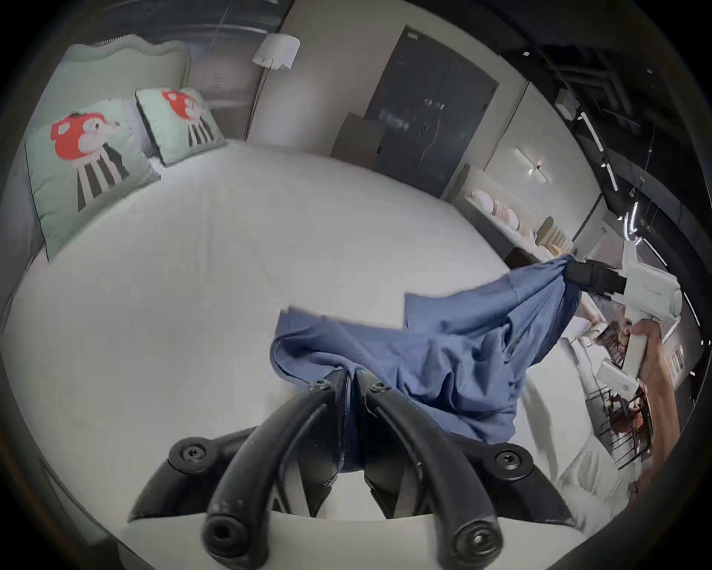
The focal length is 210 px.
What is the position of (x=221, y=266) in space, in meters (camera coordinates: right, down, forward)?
(-0.208, -0.028, 0.283)

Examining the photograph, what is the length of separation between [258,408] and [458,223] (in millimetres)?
1112

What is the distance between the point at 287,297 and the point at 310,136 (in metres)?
2.60

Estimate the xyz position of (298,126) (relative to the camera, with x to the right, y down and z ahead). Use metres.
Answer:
(-0.689, -1.876, 1.989)

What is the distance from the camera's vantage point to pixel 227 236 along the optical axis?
0.33m

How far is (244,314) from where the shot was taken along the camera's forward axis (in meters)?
0.24

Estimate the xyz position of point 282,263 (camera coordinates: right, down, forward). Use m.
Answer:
(-0.123, -0.035, 0.334)

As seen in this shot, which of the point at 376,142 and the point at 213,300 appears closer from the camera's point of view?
the point at 213,300

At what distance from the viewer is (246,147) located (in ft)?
2.69

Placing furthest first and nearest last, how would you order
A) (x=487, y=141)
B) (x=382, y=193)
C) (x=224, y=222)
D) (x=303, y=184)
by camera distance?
(x=487, y=141), (x=382, y=193), (x=303, y=184), (x=224, y=222)

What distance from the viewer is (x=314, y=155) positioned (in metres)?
1.01

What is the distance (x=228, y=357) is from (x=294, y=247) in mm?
233

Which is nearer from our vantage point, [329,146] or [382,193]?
[382,193]

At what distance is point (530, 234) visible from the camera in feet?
8.48

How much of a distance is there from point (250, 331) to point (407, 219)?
623 millimetres

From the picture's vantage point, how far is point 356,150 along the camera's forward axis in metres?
1.60

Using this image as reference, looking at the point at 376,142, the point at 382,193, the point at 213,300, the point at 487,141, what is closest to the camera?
the point at 213,300

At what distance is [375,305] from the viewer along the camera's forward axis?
0.34 m

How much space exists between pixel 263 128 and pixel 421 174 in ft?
7.11

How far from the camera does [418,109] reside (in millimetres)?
1956

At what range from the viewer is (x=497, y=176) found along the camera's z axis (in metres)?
2.51

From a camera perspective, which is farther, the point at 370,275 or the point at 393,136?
the point at 393,136

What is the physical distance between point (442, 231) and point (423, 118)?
2.35 m
